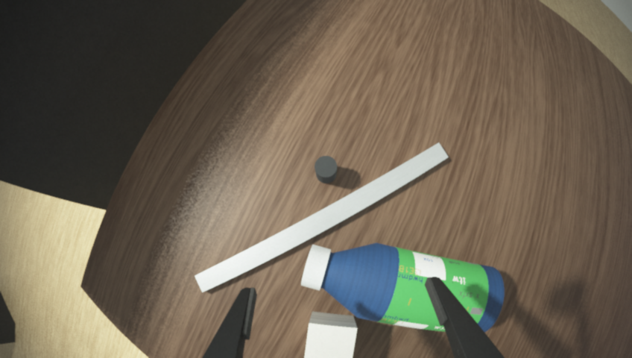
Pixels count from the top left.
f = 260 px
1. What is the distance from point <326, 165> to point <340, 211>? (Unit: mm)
38
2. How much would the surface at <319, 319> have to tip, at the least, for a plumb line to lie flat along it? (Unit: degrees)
0
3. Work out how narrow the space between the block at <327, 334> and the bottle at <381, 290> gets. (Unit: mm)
7
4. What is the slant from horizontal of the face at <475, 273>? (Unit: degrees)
47
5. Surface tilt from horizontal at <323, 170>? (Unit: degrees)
0
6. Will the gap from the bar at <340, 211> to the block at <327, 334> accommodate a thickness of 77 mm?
no
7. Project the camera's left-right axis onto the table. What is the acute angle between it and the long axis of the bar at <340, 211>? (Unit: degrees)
28
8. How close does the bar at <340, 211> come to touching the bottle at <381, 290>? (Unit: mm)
14
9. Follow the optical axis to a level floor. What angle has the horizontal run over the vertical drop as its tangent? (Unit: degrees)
15
